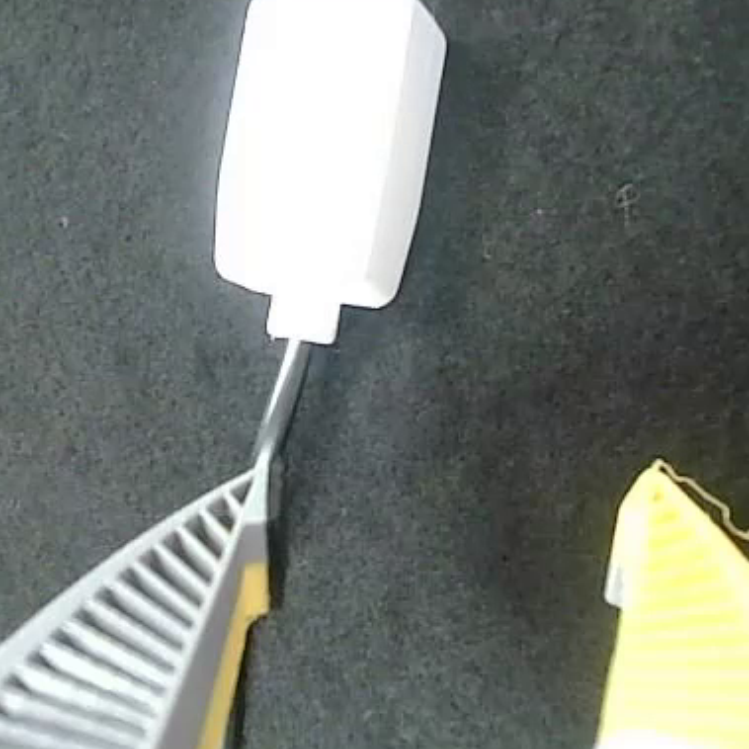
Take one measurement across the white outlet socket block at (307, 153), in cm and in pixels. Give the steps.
Real span ≈ 3.4 cm
Edge pixels: (225, 140), (426, 173)
Apparent span = √((426 − 225)² + (173 − 140)²) = 204 px
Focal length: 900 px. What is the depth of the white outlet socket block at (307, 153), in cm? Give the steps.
Depth = focal length × real span / apparent span = 900 × 3.4 / 204 = 15.0 cm
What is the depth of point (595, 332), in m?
0.141
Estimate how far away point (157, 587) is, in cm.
10.2
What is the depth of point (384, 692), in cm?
14.9
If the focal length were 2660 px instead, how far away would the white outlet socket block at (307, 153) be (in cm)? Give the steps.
Depth = focal length × real span / apparent span = 2660 × 3.4 / 204 = 44.3 cm
